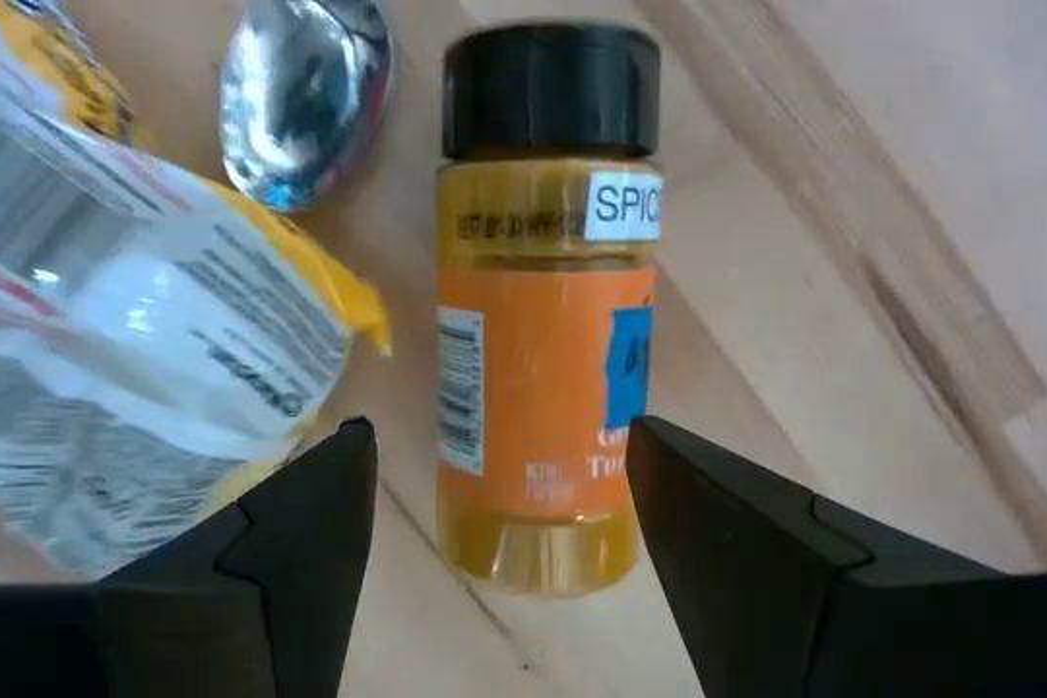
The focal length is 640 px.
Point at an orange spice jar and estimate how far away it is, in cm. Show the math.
Pixel: (547, 309)
Edge pixels: (437, 308), (652, 308)
Size in pixels = 652 − 437 = 215 px
True size ≈ 4.3 cm
Distance = focal length × true size / size in pixels = 640 × 4.3 / 215 = 12.8 cm
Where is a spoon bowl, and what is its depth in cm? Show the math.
Pixel: (305, 88)
Edge pixels: (220, 106), (382, 106)
Size in pixels = 382 − 220 = 162 px
True size ≈ 3.6 cm
Distance = focal length × true size / size in pixels = 640 × 3.6 / 162 = 14.2 cm
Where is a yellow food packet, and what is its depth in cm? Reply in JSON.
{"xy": [70, 349], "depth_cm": 12.1}
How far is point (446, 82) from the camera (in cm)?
12.4
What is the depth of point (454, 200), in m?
0.12
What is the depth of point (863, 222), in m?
0.15
